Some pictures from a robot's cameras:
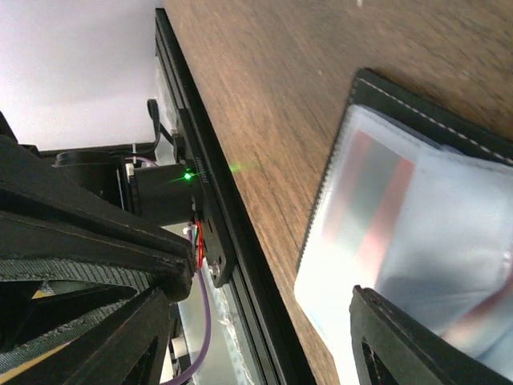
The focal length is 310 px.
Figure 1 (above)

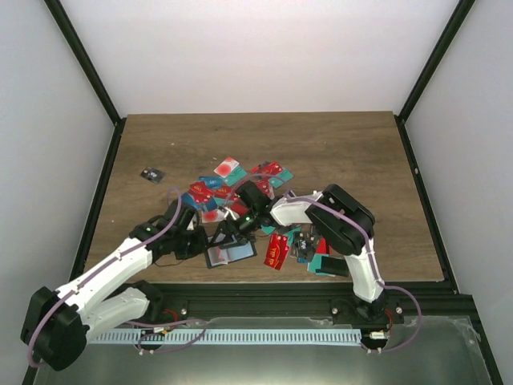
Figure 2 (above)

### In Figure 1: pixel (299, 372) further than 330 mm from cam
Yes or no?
no

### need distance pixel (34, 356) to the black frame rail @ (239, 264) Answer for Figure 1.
Measured in 3D, the distance from pixel (34, 356) to the black frame rail @ (239, 264) is 166 mm.

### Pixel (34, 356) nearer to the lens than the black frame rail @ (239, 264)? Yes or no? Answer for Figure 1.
yes

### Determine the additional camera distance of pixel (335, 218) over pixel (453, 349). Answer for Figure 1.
Pixel (335, 218) is farther from the camera than pixel (453, 349) by 44 mm.

